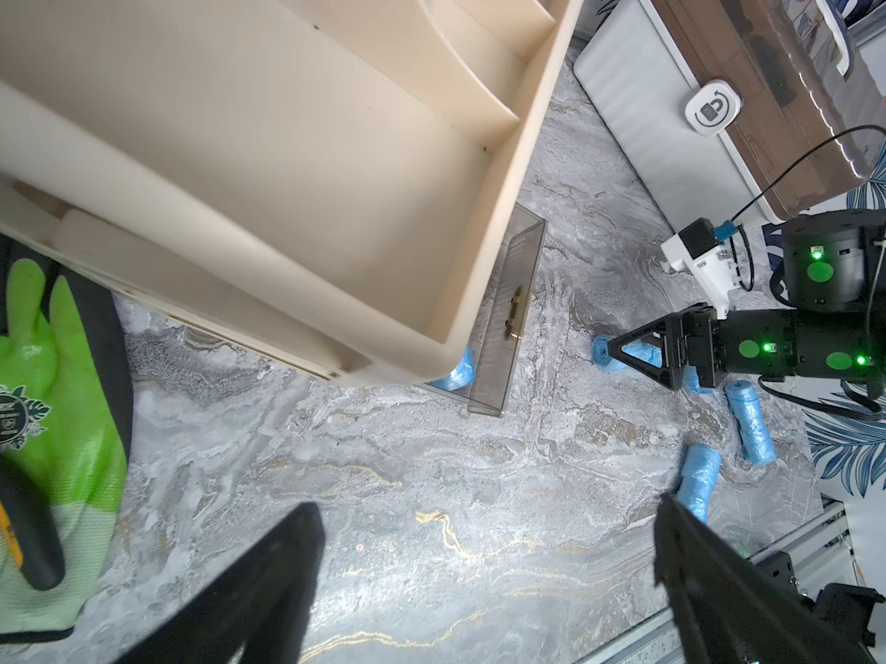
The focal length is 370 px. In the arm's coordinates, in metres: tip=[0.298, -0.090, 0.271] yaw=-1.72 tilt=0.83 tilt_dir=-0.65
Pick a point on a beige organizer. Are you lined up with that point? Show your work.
Beige organizer: at (295, 148)
Spot straight below the gripper: (352, 443)
Gap right in the picture ≈ -0.057 m
Gap up in the picture ≈ 0.111 m
Picture right, in the arm's axes = (cos(yaw), sin(yaw)) = (cos(-1.72), sin(-1.72)) = (-0.149, -0.989)
Picture up, in the arm's axes = (-sin(yaw), cos(yaw)) = (0.989, -0.149)
Move = gap right × picture right + gap up × picture up = -0.057 × (-0.149, -0.989) + 0.111 × (0.989, -0.149) = (0.118, 0.040) m
Target = tip + move = (0.298, -0.090) + (0.118, 0.040) = (0.416, -0.050) m
Distance to move = √(0.118² + 0.040²) = 0.125 m
Lined up (within 0.02 m)? 0.125 ≥ 0.02, so no
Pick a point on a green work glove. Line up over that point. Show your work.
Green work glove: at (73, 466)
Spot straight below the gripper: (352, 443)
Gap right in the picture ≈ -0.169 m
Gap up in the picture ≈ -0.007 m
Picture right, in the arm's axes = (cos(yaw), sin(yaw)) = (cos(-1.72), sin(-1.72)) = (-0.149, -0.989)
Picture up, in the arm's axes = (-sin(yaw), cos(yaw)) = (0.989, -0.149)
Move = gap right × picture right + gap up × picture up = -0.169 × (-0.149, -0.989) + (-0.007) × (0.989, -0.149) = (0.018, 0.168) m
Target = tip + move = (0.298, -0.090) + (0.018, 0.168) = (0.316, 0.078) m
Distance to move = √(0.018² + 0.168²) = 0.169 m
Lined up already (within 0.02 m)? 0.169 ≥ 0.02, so no
